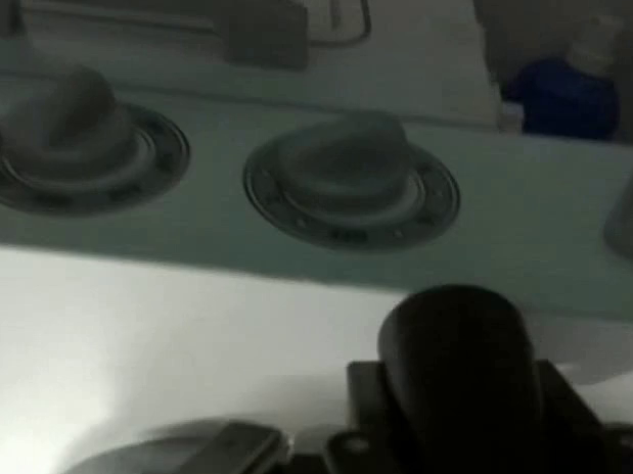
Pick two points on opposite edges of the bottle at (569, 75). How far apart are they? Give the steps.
Physical span ≈ 4.5 cm
Edge pixels: (518, 73), (610, 77)
Span in the image = √((610 − 518)² + (77 − 73)²) = 92 px
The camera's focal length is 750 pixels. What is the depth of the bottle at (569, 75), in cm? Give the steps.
Distance from the camera = focal length × physical span / span in the image = 750 × 4.5 / 92 = 36.7 cm
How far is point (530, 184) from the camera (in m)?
0.214
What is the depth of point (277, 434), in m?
0.125
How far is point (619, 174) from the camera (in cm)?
22.1
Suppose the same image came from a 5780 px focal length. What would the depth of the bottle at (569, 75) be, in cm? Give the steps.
Distance from the camera = focal length × physical span / span in the image = 5780 × 4.5 / 92 = 282.7 cm
